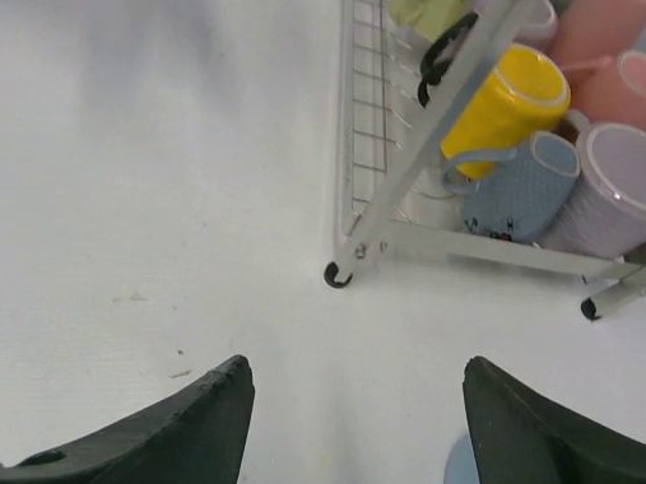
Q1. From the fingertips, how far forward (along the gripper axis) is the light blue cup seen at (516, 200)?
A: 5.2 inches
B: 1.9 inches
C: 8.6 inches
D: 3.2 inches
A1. C

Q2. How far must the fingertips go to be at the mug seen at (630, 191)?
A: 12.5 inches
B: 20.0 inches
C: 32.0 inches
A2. A

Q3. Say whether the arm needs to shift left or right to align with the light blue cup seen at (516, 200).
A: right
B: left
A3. A

